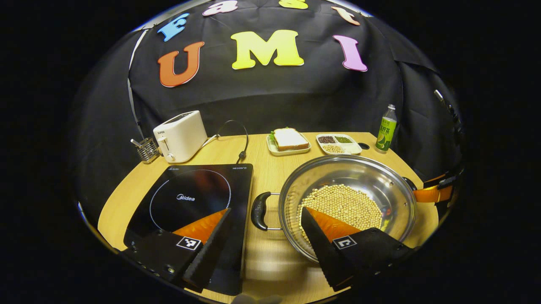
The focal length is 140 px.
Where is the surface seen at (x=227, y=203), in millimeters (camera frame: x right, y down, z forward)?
(-77, 104, 226)

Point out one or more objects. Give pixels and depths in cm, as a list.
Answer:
- wide steel pot (347, 202): 22.8 cm
- flat black induction cooktop (192, 198): 23.0 cm

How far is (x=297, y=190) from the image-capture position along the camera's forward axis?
9.65 inches

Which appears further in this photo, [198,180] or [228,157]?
[228,157]

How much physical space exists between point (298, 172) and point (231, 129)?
528 mm

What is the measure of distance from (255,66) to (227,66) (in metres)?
0.14

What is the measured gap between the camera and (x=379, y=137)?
1.190 ft

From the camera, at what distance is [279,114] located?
64.5 cm

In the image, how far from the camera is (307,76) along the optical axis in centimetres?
53.7

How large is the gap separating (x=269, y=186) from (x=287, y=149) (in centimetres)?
16.8

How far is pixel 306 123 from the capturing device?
0.67 m

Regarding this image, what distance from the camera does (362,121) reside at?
630 mm

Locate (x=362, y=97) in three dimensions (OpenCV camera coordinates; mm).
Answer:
(519, -358, 560)

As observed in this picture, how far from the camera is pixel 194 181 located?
277 millimetres

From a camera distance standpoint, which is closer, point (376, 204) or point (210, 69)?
point (376, 204)

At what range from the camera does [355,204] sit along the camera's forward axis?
220 millimetres

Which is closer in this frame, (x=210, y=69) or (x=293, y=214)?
(x=293, y=214)

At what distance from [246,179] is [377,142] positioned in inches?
18.68
